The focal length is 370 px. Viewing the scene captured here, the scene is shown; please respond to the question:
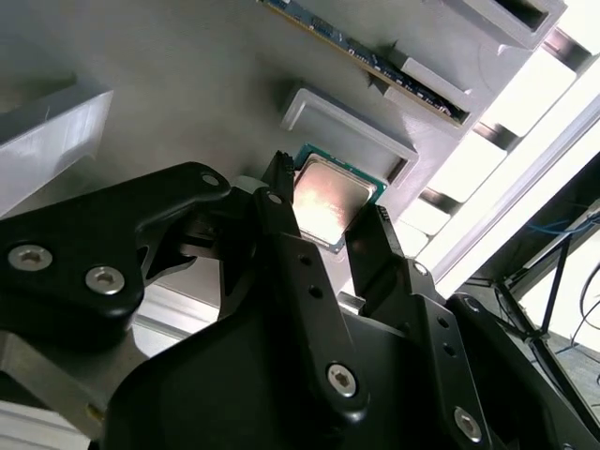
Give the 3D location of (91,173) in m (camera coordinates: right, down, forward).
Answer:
(-0.098, -0.023, 0.174)

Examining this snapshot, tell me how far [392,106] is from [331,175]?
4.2cm

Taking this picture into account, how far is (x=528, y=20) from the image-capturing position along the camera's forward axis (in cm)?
11.8

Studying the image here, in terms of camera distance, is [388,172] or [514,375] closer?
[514,375]

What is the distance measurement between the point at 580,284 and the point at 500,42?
132.3cm

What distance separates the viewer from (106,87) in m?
0.153

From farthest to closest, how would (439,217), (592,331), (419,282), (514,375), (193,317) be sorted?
(592,331) → (193,317) → (439,217) → (419,282) → (514,375)

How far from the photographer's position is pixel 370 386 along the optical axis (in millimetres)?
72

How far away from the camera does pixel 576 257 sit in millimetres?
1094

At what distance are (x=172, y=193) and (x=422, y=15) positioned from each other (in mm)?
112

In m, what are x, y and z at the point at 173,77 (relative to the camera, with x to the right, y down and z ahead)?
(-0.051, -0.059, 0.150)

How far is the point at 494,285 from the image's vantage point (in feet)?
3.792

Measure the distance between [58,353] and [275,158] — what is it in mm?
99

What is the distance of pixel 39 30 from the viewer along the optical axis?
5.58 inches

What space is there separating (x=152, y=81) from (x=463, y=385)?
0.151 m

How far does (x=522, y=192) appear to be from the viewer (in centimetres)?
18.4

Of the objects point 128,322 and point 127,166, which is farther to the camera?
point 127,166

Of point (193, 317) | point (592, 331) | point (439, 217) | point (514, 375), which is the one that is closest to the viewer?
point (514, 375)

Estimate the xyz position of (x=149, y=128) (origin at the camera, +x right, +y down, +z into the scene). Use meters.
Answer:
(-0.066, -0.041, 0.162)

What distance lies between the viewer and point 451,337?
8.9 cm

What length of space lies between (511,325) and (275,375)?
3.680 feet

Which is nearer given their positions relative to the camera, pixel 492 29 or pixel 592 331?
pixel 492 29

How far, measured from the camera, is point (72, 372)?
0.060 m
